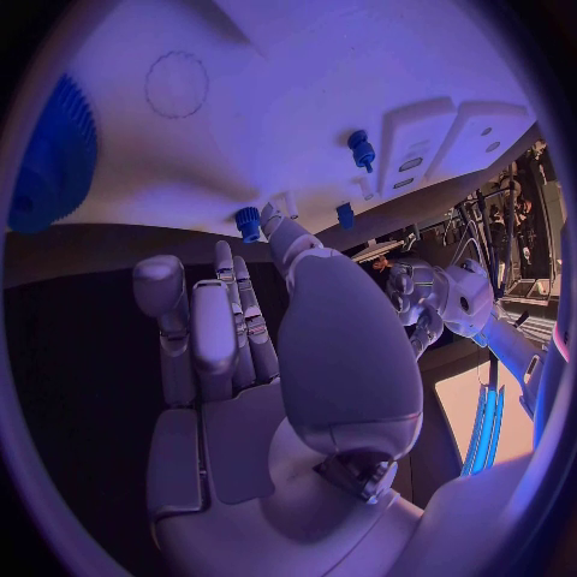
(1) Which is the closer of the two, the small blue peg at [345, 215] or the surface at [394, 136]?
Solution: The surface at [394, 136]
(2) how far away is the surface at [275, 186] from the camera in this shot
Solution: 11.6 cm
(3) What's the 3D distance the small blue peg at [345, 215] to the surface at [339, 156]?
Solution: 8.9 cm
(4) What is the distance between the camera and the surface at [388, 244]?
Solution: 128.9 cm
